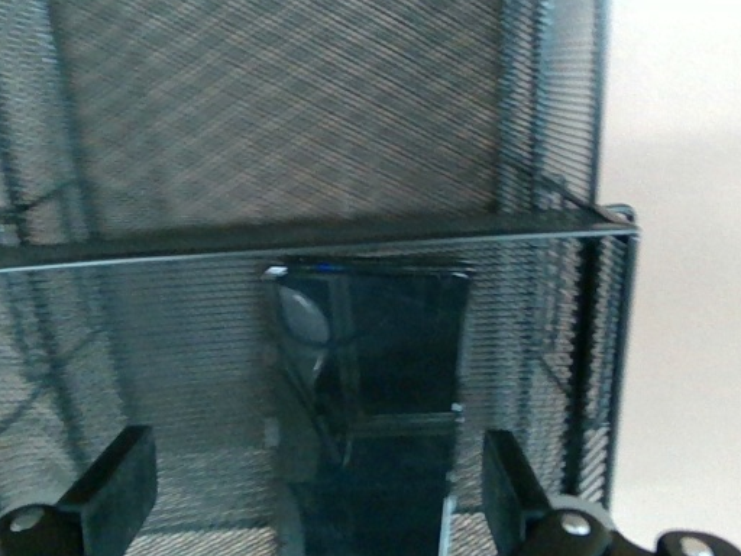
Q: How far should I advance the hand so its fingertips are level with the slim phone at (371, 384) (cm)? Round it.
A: 4 centimeters
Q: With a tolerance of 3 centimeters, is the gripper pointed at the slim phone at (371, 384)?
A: yes
